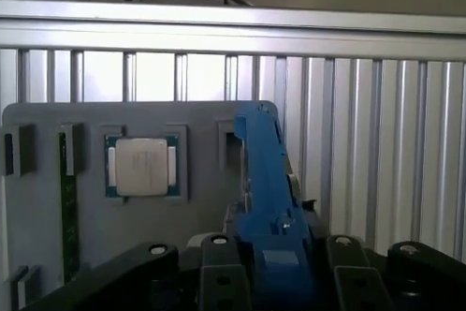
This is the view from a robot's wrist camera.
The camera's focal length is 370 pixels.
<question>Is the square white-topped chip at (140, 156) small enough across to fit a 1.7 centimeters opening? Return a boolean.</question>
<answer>false</answer>
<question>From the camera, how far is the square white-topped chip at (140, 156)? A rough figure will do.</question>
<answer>approx. 27 centimeters</answer>
